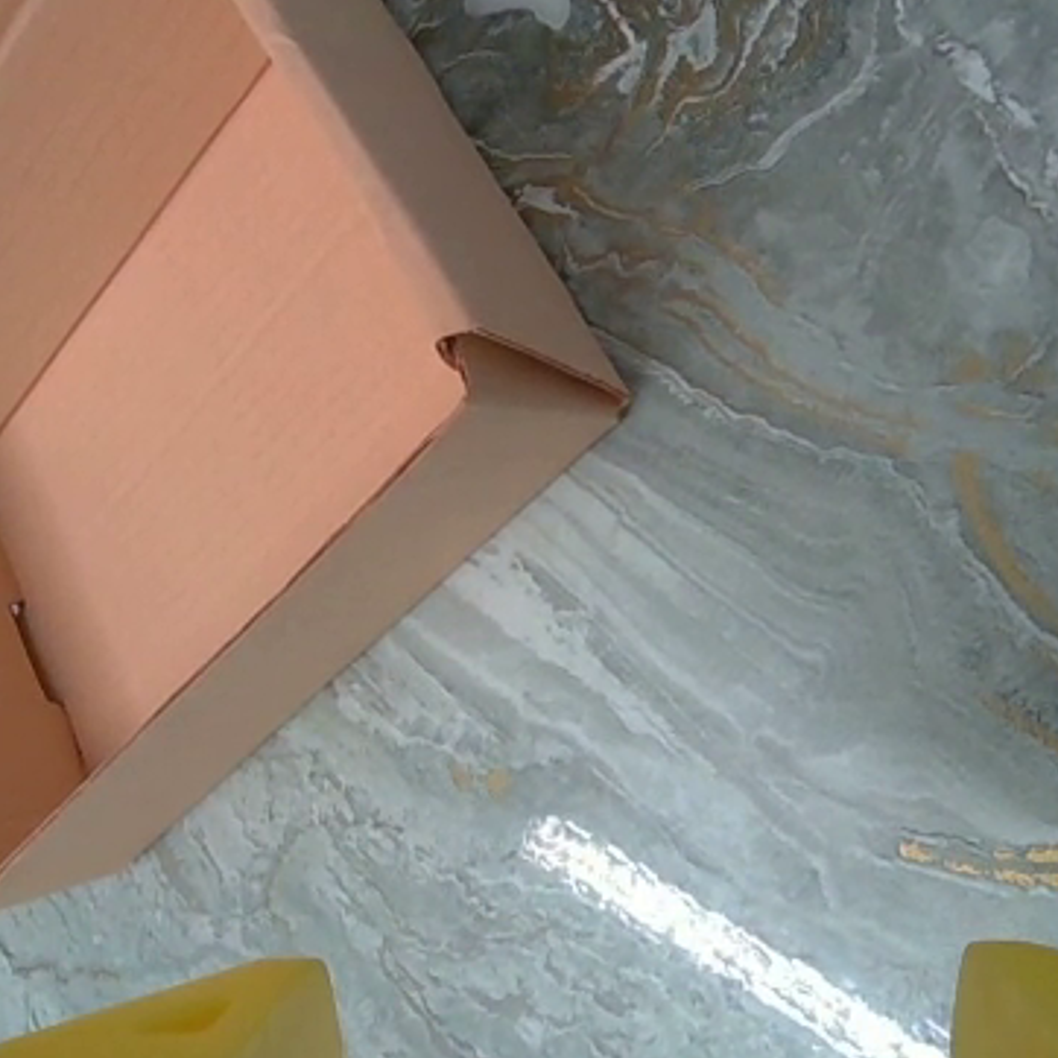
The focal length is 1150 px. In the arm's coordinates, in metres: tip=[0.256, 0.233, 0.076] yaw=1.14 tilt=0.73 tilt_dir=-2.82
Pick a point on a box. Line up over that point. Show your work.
Box: at (144, 328)
Going straight down, the gripper lands at: (899, 870)
Gap right in the image ≈ -0.147 m
Gap up in the image ≈ 0.095 m
Image right, in the arm's axes = (cos(yaw), sin(yaw)) = (cos(1.14), sin(1.14)) = (0.418, 0.909)
Image up, in the arm's axes = (-sin(yaw), cos(yaw)) = (-0.909, 0.418)
Move = gap right · image right + gap up · image up = -0.147 · (0.418, 0.909) + 0.095 · (-0.909, 0.418) = (-0.148, -0.094) m
Goal = tip + move = (0.256, 0.233) + (-0.148, -0.094) = (0.108, 0.139) m
Distance to move = √((-0.148)² + (-0.094)²) = 0.175 m
Lined up to begin with (within 0.02 m)? 0.175 ≥ 0.02, so no
